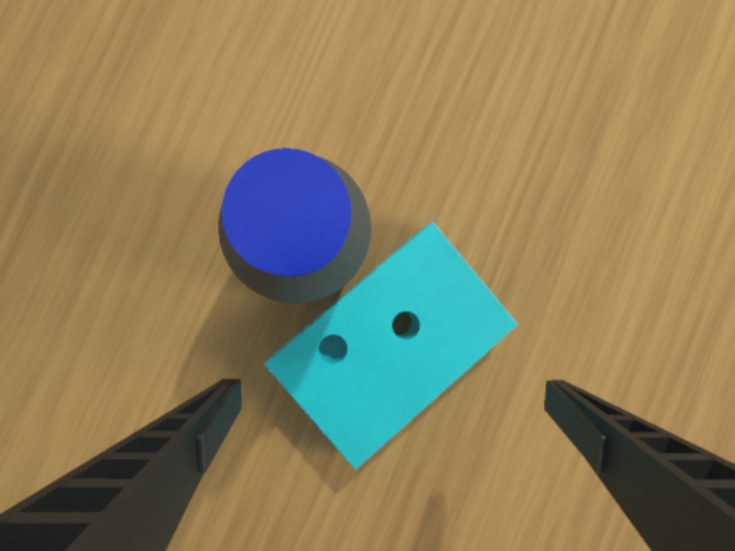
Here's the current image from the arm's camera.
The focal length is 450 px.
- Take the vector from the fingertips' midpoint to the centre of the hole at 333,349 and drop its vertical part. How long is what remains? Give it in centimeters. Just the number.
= 2.1
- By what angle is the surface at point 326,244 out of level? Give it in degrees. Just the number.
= 0
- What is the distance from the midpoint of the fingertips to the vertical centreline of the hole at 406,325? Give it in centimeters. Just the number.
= 2.1
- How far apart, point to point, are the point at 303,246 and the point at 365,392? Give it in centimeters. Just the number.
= 9.3
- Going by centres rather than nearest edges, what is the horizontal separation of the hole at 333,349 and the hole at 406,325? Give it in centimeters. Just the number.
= 3.1
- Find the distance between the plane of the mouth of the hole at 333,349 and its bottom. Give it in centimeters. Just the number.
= 1.0
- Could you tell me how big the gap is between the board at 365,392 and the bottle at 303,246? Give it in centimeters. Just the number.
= 0.4
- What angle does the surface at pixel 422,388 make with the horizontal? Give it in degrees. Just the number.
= 0
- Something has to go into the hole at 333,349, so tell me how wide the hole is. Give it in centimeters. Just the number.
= 1.2
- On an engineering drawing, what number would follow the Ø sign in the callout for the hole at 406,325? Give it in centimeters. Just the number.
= 1.2
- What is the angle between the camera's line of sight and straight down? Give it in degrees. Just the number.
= 5
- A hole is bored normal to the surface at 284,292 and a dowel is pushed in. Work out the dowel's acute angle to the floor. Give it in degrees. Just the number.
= 28
